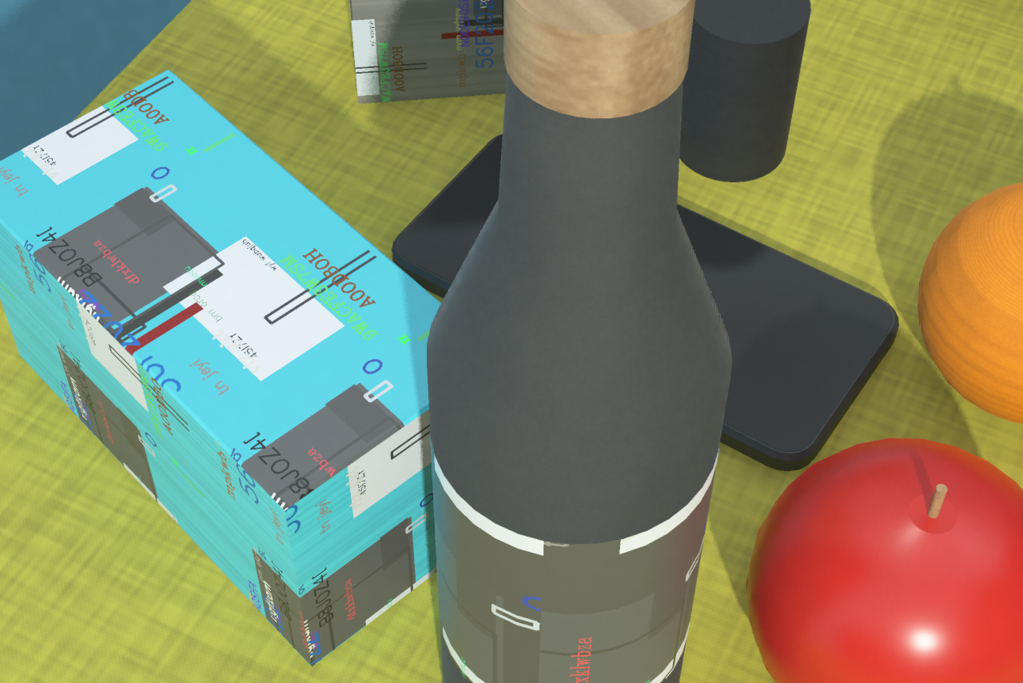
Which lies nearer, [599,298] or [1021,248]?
[599,298]

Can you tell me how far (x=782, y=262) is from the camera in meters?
0.527

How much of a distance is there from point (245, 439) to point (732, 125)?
0.213m

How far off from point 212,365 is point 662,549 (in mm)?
129

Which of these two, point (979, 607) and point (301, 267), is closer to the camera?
point (979, 607)

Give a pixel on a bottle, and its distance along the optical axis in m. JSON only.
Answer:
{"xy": [578, 367], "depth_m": 0.305}

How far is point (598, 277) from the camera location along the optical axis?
0.971 feet

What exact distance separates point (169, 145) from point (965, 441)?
0.787ft

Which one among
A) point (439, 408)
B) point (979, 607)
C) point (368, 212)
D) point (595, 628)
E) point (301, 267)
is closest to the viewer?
point (439, 408)

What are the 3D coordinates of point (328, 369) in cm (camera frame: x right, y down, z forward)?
(-4.4, 0.7, 41.5)

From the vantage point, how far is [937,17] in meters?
0.613

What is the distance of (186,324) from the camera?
423 mm

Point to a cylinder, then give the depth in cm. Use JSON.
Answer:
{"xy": [741, 85], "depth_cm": 52.8}

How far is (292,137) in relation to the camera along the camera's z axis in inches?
22.52

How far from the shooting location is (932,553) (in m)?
0.387

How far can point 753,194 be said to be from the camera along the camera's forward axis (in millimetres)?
557

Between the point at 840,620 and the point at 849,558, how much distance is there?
0.014 metres

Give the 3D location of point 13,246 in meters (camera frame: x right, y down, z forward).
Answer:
(-0.130, -0.025, 0.448)

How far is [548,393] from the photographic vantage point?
1.014 feet
